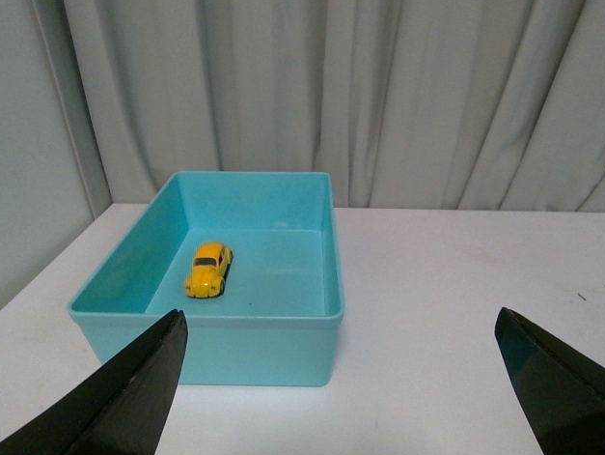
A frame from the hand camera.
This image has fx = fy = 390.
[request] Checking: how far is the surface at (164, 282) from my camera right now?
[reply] It's about 50.7 centimeters away.
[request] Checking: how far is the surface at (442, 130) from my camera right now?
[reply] It's about 59.9 centimeters away.
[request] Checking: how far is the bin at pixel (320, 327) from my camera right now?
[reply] It's about 31.1 centimeters away.
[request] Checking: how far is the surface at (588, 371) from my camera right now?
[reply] It's about 7.5 centimeters away.
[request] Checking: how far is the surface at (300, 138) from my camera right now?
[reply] It's about 61.1 centimeters away.
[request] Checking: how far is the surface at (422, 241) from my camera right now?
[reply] It's about 63.1 centimeters away.
